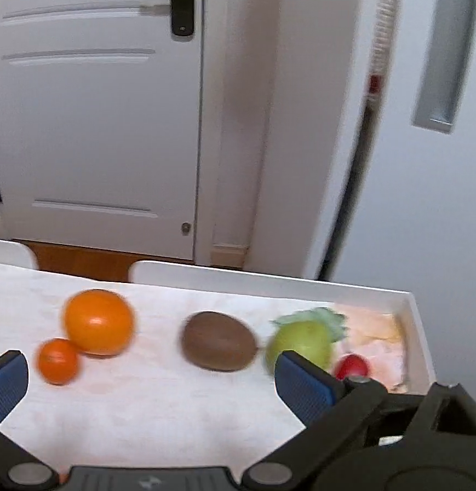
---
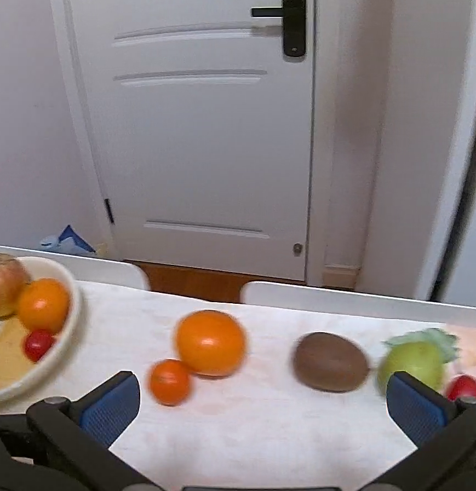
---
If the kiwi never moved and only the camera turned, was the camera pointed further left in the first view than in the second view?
No

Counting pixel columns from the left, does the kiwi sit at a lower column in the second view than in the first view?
No

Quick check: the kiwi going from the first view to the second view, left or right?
Right

